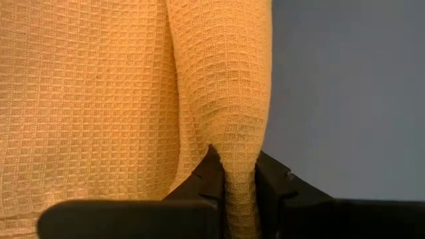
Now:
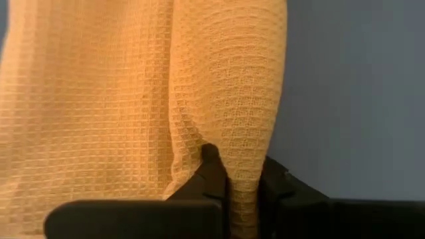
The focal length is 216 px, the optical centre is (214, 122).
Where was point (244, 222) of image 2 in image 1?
moved
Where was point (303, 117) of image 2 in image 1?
[283, 116]
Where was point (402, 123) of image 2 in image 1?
[335, 132]
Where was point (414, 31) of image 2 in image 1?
[354, 74]
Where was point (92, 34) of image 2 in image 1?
out of view
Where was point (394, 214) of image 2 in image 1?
on the gripper
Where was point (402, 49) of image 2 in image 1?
[346, 83]
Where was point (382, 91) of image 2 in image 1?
[330, 109]
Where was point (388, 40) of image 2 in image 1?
[341, 75]
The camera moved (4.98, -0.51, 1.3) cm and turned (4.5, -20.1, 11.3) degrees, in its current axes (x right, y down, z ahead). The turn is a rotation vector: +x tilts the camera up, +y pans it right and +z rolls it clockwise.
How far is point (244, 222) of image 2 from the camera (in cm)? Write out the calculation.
Match in image 1: it moved, so can't triangulate
Depth by eye: about 7.8 cm
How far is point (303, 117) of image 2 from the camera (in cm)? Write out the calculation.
Match in image 1: (283, 116)
Lens distortion: small
Without the rotation = (283, 116) rotated by (-4.5, 20.1, -11.3) degrees = (379, 109)
Parallax in x = 379 - 303 = 76 px
Pixels from centre = 379 - 214 = 165 px
Depth = (focal length * move right - pixels from centre * move ahead) / parallax = (216 * 4.98 - 165 * 1.3) / 76 = (1075.68 - 214.5) / 76 = 861.18 / 76 = 11.3 cm
